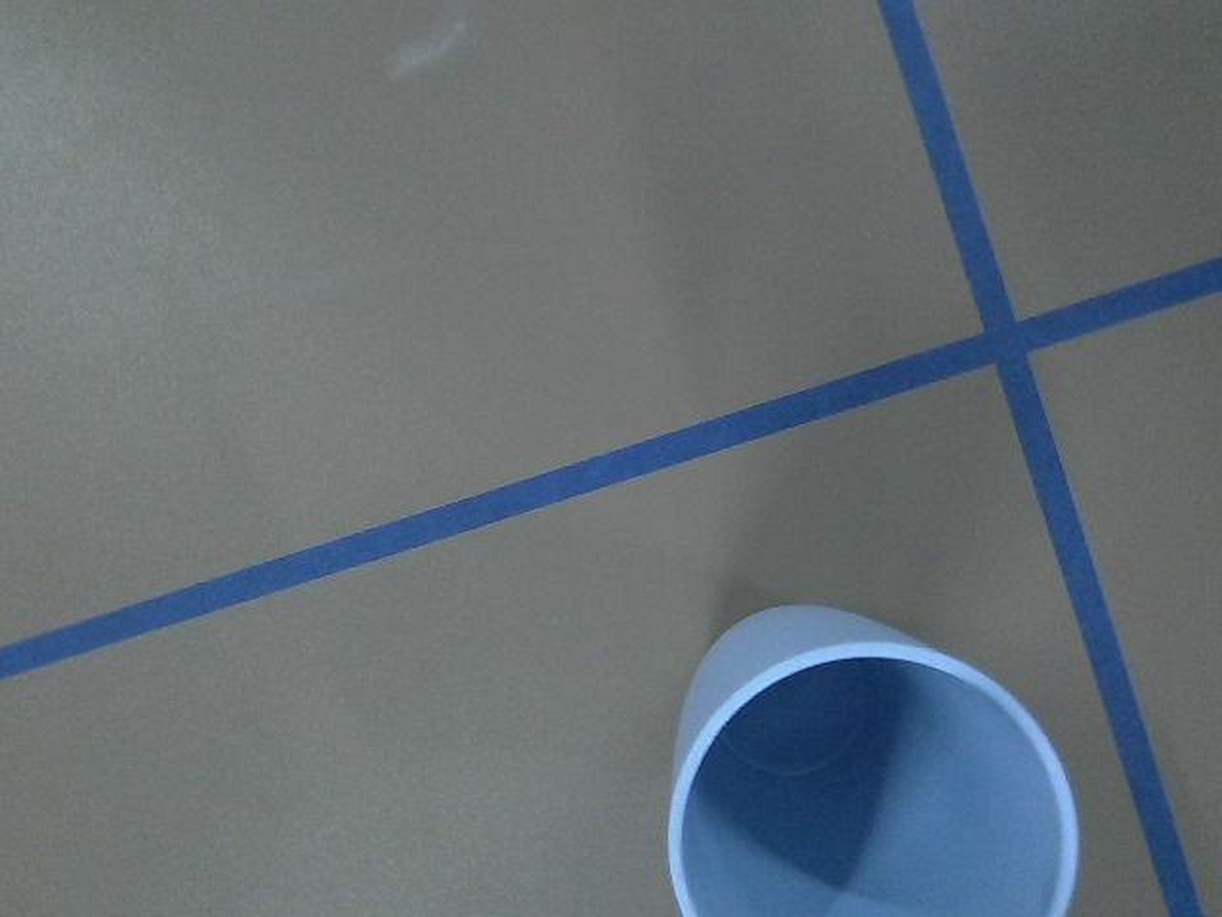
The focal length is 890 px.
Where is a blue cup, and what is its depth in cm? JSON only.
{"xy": [863, 774], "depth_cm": 26.4}
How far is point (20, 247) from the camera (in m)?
0.284
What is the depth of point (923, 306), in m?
0.273
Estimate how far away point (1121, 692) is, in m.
0.274
